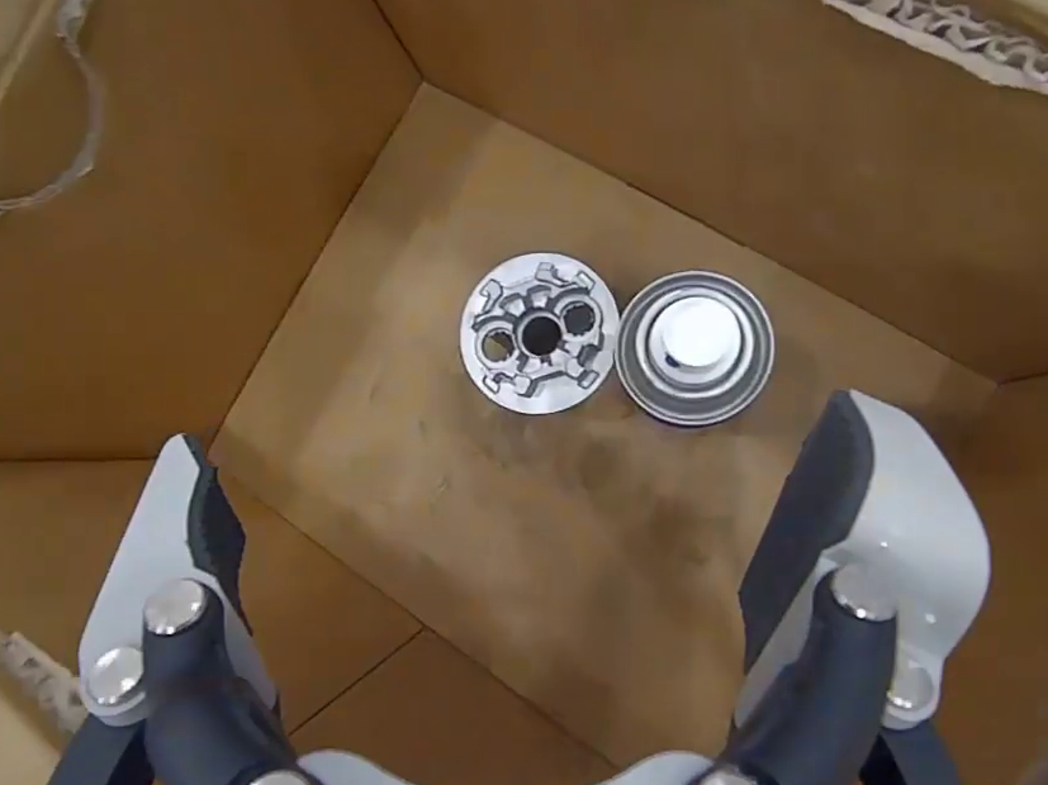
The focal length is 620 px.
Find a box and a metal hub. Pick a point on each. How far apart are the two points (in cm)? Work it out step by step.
Box: pixel (171, 82), depth ≈ 18.9 cm
Metal hub: pixel (543, 319), depth ≈ 21.6 cm
Difference in the image plane ≈ 13.9 cm
Depth difference = 21.6 - 18.9 = 2.7 cm
Straight-line distance = √(difference in the image plane² + depth difference²) = √(13.9² + 2.7²) = 14.2 cm
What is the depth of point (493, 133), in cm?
28.1
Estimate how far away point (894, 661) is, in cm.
7.0
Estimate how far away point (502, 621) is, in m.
0.26
